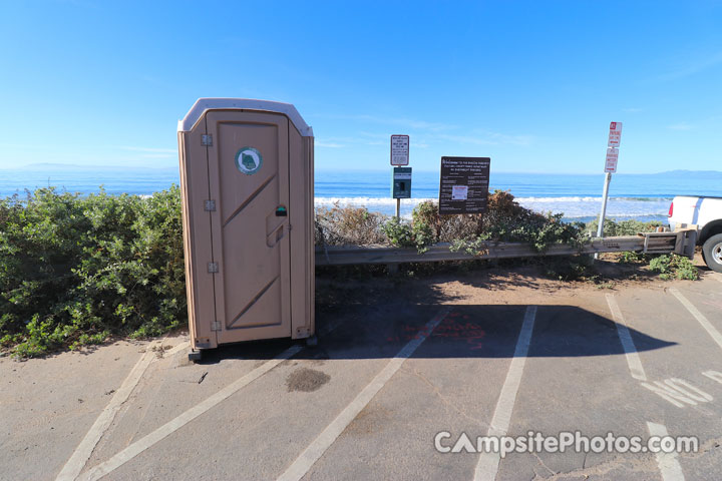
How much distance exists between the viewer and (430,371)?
152 inches

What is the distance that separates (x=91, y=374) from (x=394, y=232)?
506 centimetres

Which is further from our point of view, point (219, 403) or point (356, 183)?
point (356, 183)

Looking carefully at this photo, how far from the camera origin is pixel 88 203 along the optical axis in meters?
5.46

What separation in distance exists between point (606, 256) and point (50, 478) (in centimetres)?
1057

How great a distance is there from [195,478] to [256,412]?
75cm

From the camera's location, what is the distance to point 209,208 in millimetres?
3668

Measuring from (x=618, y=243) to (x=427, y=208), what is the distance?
4263mm

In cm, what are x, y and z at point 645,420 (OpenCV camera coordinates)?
(235, 149, 306)

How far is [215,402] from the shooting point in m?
3.28

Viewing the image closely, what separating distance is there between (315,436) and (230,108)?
3.00 meters

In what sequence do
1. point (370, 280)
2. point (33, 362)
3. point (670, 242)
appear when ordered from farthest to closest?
1. point (670, 242)
2. point (370, 280)
3. point (33, 362)

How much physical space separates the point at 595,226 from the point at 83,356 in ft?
40.5

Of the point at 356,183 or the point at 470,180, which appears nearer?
the point at 470,180

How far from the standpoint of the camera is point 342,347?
4.42 metres

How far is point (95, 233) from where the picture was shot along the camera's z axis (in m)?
5.23

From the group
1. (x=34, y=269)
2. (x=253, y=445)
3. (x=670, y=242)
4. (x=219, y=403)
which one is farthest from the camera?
(x=670, y=242)

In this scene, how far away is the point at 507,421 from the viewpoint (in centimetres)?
304

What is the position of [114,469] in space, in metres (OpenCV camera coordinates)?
(-1.67, 1.55, 2.50)

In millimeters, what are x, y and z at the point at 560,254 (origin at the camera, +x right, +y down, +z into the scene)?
(4156, 283, 7723)

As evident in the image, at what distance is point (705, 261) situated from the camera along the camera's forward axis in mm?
8062

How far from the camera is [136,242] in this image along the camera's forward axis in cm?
493

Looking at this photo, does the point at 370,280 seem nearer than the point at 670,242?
Yes
